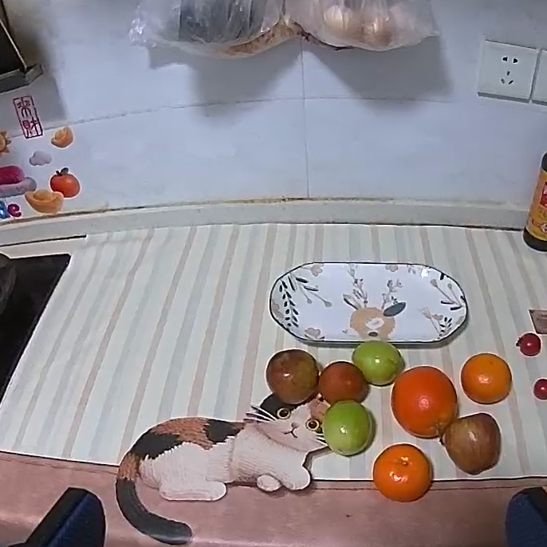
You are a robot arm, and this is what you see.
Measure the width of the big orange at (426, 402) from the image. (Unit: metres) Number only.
0.076

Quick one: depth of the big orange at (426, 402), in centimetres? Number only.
52.5

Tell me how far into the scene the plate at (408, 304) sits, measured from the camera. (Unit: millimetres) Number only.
689

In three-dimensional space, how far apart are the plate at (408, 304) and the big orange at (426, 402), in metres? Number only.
0.205

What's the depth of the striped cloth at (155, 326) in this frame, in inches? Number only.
27.3

